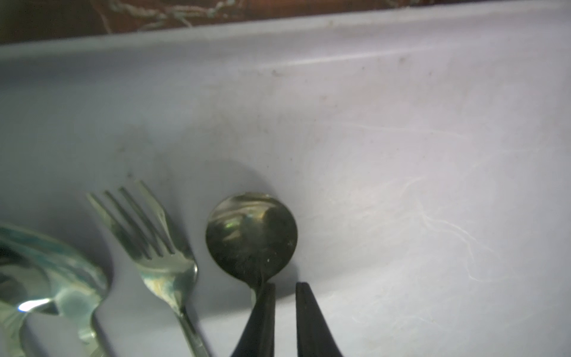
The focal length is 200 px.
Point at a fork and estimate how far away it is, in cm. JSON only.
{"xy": [159, 252], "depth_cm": 8.5}
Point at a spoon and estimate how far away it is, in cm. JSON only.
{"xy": [250, 228], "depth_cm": 8.3}
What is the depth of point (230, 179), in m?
0.081
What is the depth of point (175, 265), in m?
0.087
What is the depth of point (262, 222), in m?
0.083
